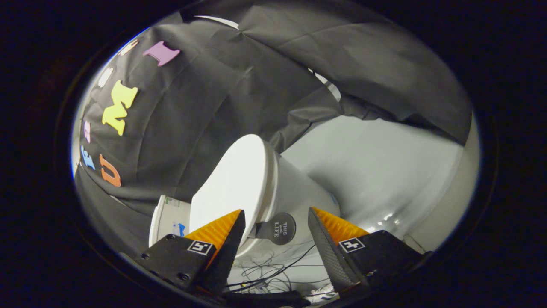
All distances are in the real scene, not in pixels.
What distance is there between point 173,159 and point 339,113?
1268 millimetres

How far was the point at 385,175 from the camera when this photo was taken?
40.4 cm

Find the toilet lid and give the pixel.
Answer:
(233, 184)

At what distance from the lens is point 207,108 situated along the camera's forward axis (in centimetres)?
75.2

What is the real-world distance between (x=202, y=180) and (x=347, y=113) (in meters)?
1.234

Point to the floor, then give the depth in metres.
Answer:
(384, 162), 0.437 metres

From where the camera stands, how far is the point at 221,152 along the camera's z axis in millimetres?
975

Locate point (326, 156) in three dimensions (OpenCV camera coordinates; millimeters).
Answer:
(268, 5, 724)

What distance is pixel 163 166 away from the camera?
783 millimetres

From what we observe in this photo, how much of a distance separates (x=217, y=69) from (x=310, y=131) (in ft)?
2.708

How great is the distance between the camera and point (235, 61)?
0.604 m

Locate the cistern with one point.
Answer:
[168, 217]

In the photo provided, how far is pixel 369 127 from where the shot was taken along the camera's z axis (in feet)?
1.975

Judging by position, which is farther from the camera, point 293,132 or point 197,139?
point 293,132

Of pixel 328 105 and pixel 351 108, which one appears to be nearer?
pixel 351 108

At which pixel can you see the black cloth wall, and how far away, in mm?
(205,93), 688 mm

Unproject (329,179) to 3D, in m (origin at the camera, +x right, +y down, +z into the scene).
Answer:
(0.246, 0.125, 0.614)

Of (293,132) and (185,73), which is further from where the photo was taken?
(293,132)

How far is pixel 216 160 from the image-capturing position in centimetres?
99.0

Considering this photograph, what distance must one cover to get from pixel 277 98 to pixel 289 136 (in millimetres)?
355

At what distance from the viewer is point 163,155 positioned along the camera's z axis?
74.5 centimetres
